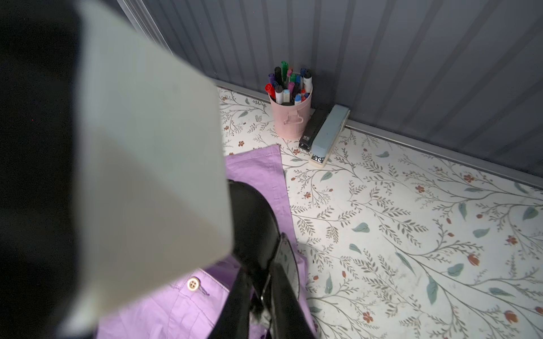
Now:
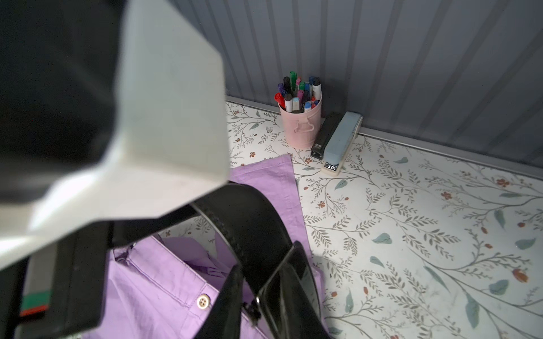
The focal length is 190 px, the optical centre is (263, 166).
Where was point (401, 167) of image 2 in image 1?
[382, 161]
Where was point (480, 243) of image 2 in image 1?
[444, 232]
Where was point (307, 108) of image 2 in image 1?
[297, 101]
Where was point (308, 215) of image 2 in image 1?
[294, 205]
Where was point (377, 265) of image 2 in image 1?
[355, 252]
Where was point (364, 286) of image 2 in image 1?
[342, 271]
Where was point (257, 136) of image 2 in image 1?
[246, 125]
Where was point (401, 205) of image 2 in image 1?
[380, 197]
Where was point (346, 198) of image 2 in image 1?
[330, 190]
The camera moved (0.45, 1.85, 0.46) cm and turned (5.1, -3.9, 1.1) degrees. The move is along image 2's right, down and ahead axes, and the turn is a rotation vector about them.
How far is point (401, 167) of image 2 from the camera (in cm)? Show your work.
Same point in image 1: (382, 161)
Lens distortion: small
With the camera's turn undone = (382, 161) rotated by (-5.1, 3.9, -1.1) degrees = (401, 176)
Disparity in y = 176 - 167 = 9 px, too small to triangulate
Estimated depth ≈ 39.6 cm
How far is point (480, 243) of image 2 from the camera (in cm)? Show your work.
Same point in image 1: (444, 232)
Lens distortion: small
With the camera's turn undone = (444, 232) rotated by (-5.1, 3.9, -1.1) degrees = (480, 253)
Disparity in y = 253 - 243 = 10 px
Pixels from centre = 253 - 166 = 87 px
Depth = (focal length * move down - pixels from centre * move ahead) / disparity = (190 * 1.85 - 87 * 0.46) / 10 = (351.5 - 40.02) / 10 = 311.48 / 10 = 31.1 cm
